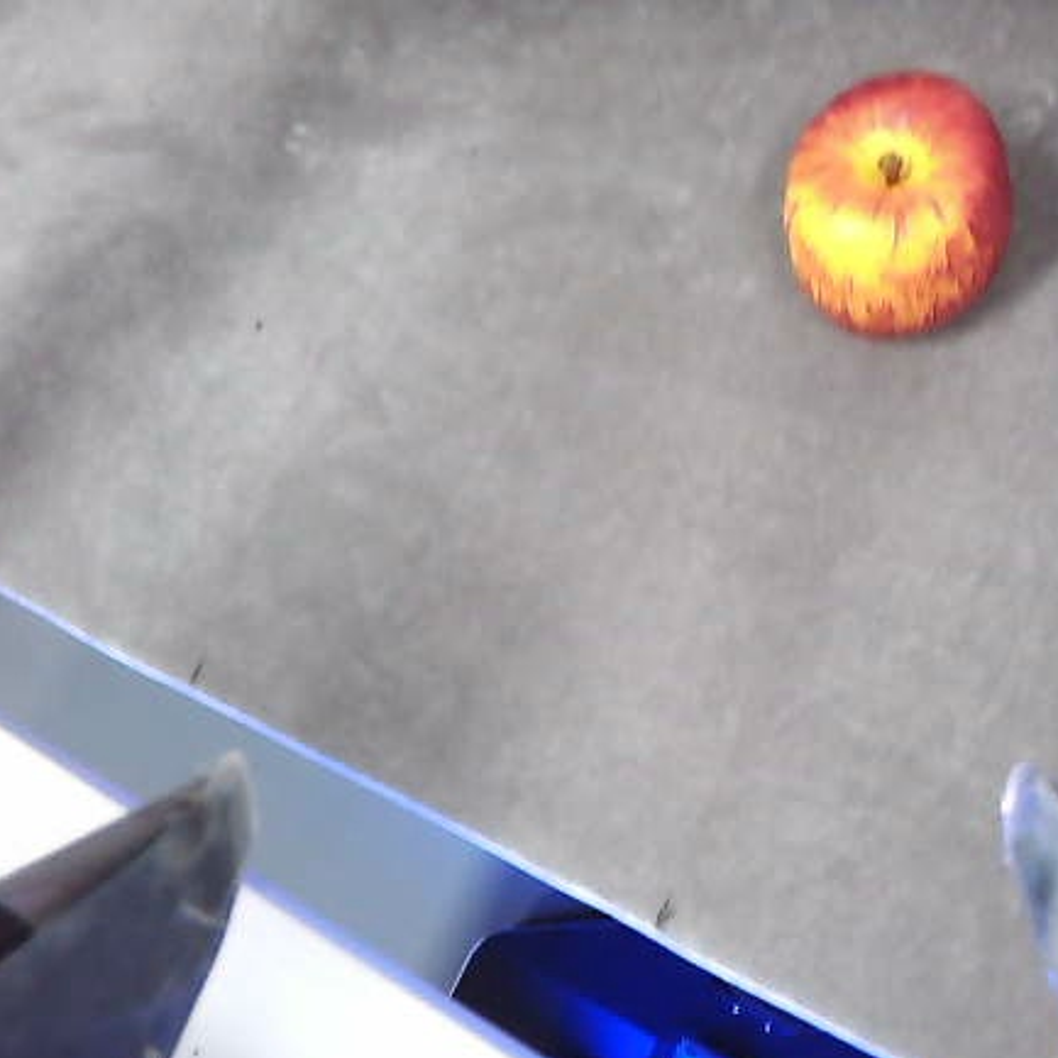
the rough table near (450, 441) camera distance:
16.9 inches.
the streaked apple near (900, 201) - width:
2.6 inches.
